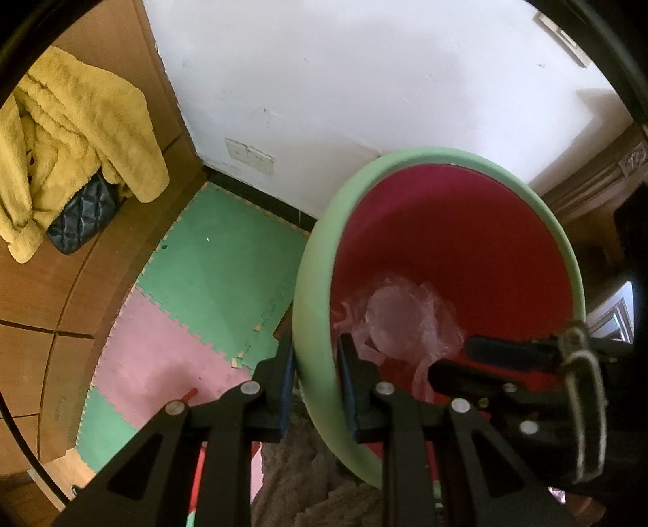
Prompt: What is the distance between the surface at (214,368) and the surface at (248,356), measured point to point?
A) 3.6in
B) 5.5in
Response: B)

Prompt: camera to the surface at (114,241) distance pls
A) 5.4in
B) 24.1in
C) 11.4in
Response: B)

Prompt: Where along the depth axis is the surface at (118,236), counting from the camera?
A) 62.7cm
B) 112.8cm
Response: A)

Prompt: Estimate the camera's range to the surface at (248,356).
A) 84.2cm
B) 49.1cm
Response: A)

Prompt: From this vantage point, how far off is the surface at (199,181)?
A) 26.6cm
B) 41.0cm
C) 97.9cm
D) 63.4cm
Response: C)

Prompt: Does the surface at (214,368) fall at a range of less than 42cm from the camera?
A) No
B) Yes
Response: A)

